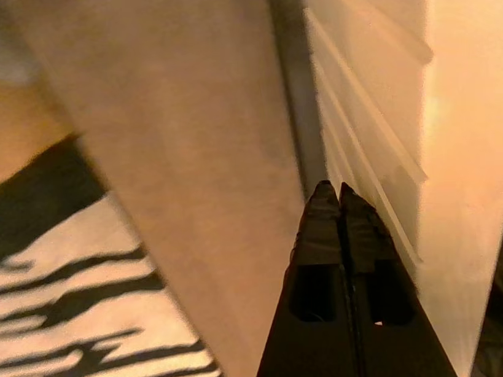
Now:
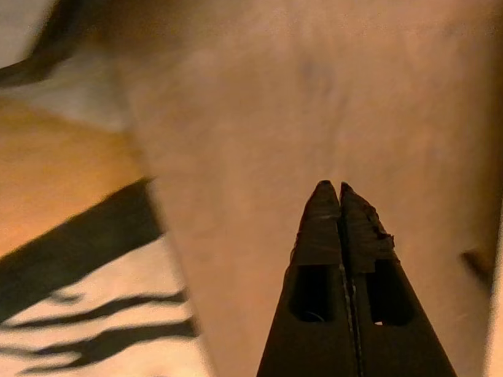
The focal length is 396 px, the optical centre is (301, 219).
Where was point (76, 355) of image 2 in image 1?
[42, 318]
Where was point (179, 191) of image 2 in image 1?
[114, 146]
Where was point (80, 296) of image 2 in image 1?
[31, 263]
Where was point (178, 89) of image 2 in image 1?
[86, 26]
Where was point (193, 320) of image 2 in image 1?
[157, 273]
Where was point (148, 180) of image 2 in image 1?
[77, 136]
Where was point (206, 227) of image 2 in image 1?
[152, 181]
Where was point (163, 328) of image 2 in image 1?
[128, 283]
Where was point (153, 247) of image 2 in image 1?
[99, 207]
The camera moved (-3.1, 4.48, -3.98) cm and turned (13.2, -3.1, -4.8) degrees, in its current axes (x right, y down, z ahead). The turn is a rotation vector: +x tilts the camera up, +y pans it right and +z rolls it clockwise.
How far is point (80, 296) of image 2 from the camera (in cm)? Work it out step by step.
Same point in image 1: (31, 263)
Lens distortion: small
Without the rotation = (31, 263) rotated by (-13.2, 3.1, 4.8) degrees = (43, 333)
Shift in x = 43 − 80 = -37 px
Pixels from centre = 43 − 301 = -258 px
Depth = (focal length × move right − pixels from centre × move ahead) ÷ shift = (396 × (-3.1) − (-258) × (-3.98)) ÷ (-37) = (-1227.6 − 1026.84) ÷ (-37) = -2254.44 ÷ (-37) = 60.9 cm
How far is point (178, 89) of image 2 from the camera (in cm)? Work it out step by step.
Same point in image 1: (86, 26)
Lens distortion: small
Without the rotation = (86, 26) rotated by (-13.2, 3.1, 4.8) degrees = (140, 118)
Shift in x = 140 − 178 = -38 px
Pixels from centre = 140 − 301 = -161 px
Depth = (focal length × move right − pixels from centre × move ahead) ÷ shift = (396 × (-3.1) − (-161) × (-3.98)) ÷ (-38) = (-1227.6 − 640.78) ÷ (-38) = -1868.38 ÷ (-38) = 49.2 cm
